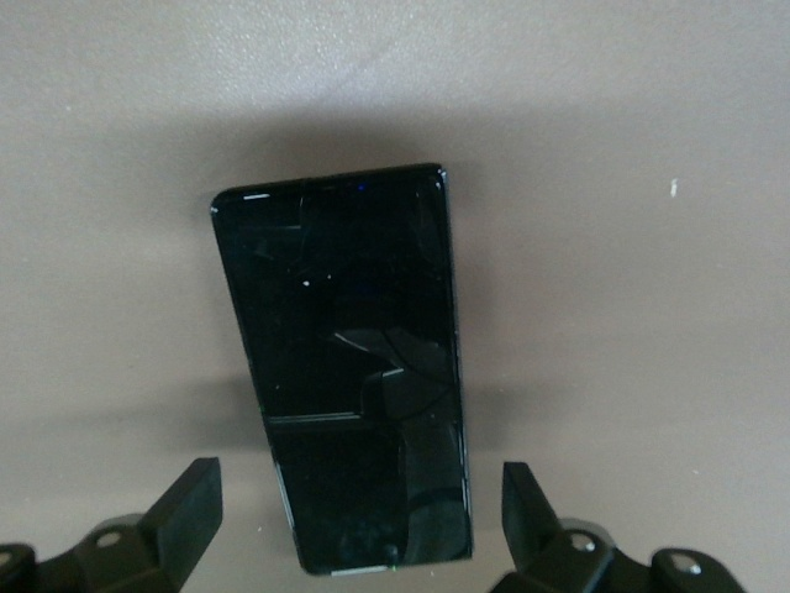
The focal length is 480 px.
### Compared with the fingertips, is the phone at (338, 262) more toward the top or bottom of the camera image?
top

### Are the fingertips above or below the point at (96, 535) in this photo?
above

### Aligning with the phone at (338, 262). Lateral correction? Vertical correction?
0.7 cm to the left / 7.2 cm up

